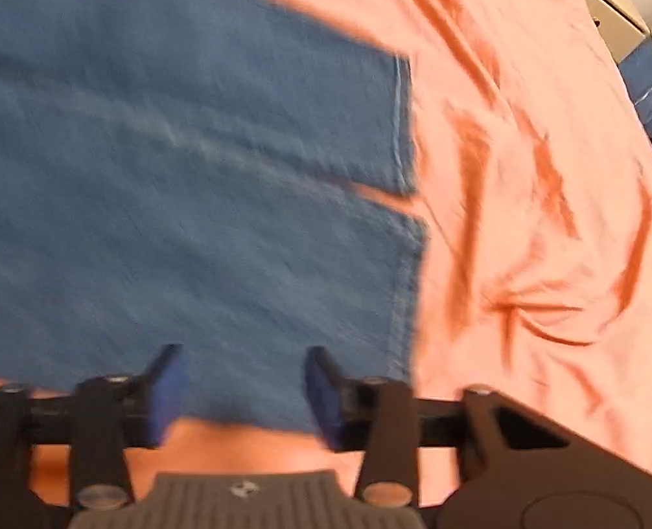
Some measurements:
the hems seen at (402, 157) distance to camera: 0.360 metres
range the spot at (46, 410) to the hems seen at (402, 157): 0.324 metres
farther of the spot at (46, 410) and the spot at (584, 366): The spot at (584, 366)
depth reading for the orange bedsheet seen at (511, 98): 0.427 metres
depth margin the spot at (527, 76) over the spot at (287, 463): 0.204 metres
